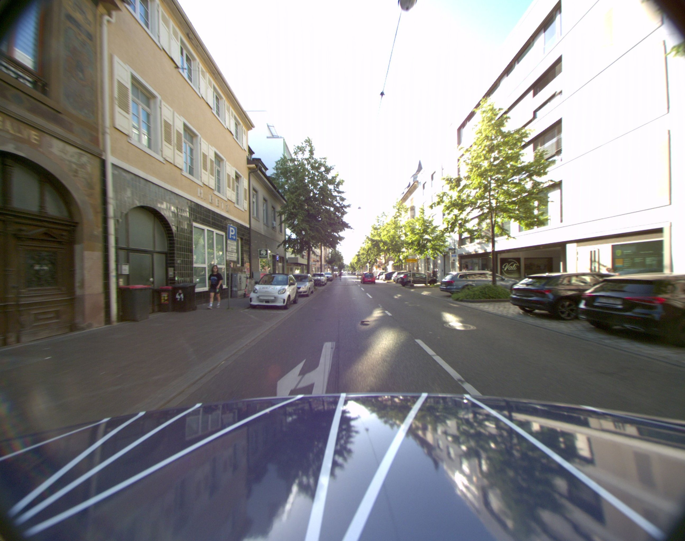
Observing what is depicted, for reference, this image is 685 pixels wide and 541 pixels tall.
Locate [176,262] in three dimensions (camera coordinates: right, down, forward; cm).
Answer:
(-641, -40, 922)

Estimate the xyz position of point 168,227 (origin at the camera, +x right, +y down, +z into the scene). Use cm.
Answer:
(-644, -169, 881)

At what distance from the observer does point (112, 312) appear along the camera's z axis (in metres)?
6.53

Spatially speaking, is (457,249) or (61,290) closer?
(61,290)

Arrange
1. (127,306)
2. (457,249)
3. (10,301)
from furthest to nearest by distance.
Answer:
(457,249), (127,306), (10,301)

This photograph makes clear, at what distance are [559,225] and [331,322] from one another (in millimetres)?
15319

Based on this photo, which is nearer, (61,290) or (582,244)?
(61,290)

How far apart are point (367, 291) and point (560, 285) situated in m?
13.3

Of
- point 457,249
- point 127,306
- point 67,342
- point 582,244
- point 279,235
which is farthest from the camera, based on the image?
point 457,249

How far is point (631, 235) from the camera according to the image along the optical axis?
10.6 m

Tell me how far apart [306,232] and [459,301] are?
1186 cm

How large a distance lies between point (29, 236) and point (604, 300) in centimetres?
1274

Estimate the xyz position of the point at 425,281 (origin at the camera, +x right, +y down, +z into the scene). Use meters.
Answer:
(8.35, 0.84, 24.47)

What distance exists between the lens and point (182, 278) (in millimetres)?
9546

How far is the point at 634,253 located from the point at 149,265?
42647mm

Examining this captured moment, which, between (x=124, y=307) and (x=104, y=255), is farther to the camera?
(x=124, y=307)

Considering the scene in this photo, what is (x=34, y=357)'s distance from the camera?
458 cm

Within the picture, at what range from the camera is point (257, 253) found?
1785cm

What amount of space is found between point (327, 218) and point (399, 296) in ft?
28.6

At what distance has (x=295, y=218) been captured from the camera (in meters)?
19.0

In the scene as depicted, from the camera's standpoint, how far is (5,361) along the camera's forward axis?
436 cm

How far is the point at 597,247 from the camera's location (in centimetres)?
1206

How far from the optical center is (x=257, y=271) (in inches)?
703
